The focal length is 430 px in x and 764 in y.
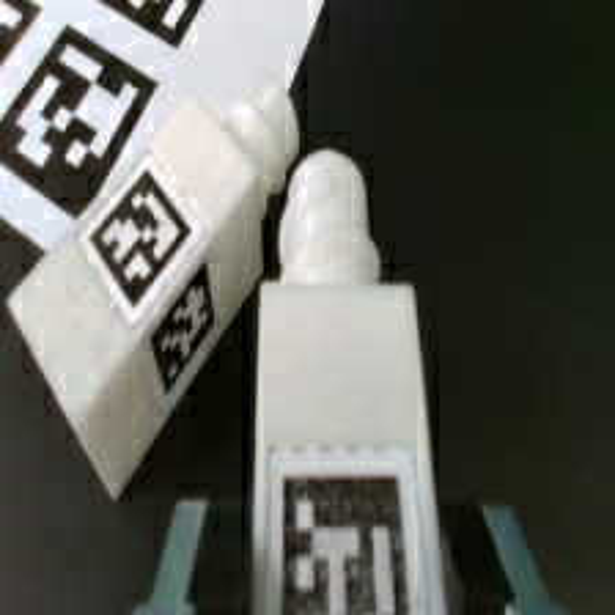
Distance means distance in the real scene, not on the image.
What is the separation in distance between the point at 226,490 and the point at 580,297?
0.430 ft

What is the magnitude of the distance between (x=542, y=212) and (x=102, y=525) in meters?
0.166

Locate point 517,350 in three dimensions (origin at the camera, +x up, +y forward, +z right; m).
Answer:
(-0.009, 0.151, 0.071)

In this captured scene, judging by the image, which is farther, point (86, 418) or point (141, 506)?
point (141, 506)

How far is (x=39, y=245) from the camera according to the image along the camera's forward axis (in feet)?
0.497

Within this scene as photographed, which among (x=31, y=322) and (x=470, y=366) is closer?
(x=31, y=322)

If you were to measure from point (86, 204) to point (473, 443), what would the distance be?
0.142 metres

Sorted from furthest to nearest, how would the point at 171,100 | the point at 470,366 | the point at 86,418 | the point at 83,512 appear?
the point at 171,100 → the point at 470,366 → the point at 83,512 → the point at 86,418

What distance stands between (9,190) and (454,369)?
16.2 centimetres

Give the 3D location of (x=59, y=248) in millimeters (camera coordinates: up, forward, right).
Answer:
(8, 117, -68)

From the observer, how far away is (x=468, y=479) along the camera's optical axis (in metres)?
0.135

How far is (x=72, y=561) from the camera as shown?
12.1 centimetres

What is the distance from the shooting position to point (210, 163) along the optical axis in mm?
129

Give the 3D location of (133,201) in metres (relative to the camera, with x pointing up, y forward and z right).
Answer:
(0.016, 0.124, -0.051)

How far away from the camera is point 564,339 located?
153 millimetres

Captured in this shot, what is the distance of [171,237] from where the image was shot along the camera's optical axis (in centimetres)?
12.1

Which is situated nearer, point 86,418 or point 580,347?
point 86,418

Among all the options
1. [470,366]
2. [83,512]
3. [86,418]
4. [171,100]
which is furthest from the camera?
[171,100]

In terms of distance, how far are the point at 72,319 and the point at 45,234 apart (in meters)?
0.056

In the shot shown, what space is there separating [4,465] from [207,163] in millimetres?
78

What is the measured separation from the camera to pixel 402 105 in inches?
7.28

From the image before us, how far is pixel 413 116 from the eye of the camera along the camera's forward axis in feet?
0.602

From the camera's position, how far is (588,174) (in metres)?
0.179
